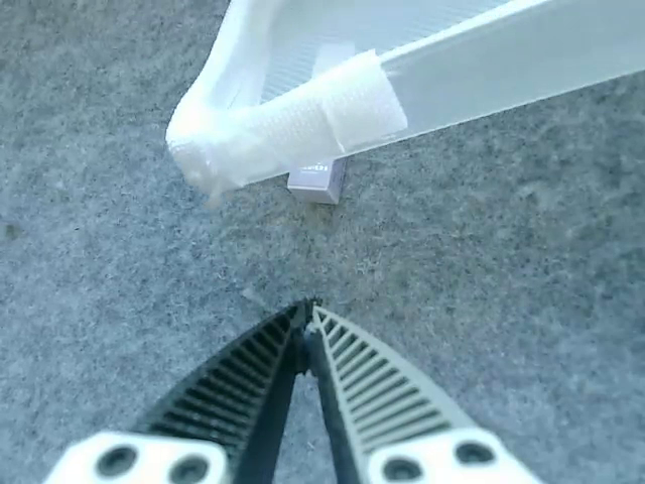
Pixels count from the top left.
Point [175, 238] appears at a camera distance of 19.1 cm.
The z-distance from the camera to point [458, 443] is 7.7 cm.
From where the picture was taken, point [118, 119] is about 21.9 cm away.
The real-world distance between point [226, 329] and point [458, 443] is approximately 11.4 cm.
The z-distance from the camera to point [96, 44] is 23.7 cm.
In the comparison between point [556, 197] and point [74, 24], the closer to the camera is point [556, 197].
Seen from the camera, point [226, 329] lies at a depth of 17.4 cm.
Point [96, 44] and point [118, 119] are 5.1 cm apart.
